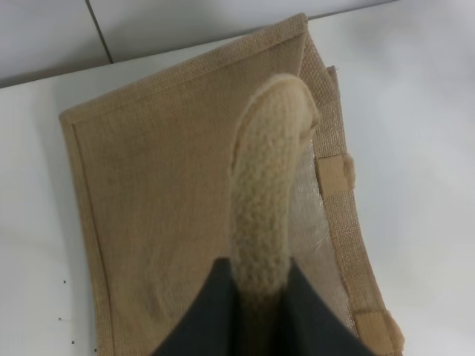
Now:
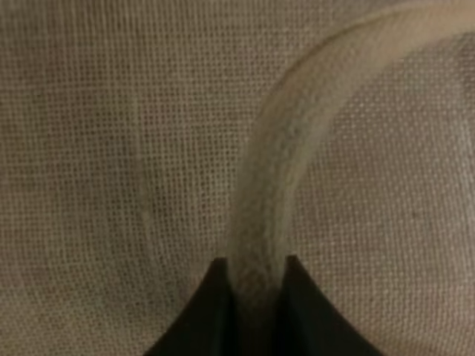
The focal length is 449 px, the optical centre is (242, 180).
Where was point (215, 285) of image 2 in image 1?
on the gripper
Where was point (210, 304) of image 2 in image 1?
on the gripper
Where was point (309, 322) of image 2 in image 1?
on the gripper
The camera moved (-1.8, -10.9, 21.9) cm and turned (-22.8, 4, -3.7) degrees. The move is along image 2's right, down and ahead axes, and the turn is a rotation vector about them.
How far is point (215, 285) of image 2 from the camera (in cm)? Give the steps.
Same point in image 1: it moves with the camera, so can't triangulate
Depth ~ 10.2 cm
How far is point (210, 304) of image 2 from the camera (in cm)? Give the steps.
Same point in image 1: it moves with the camera, so can't triangulate
Depth ~ 9.4 cm
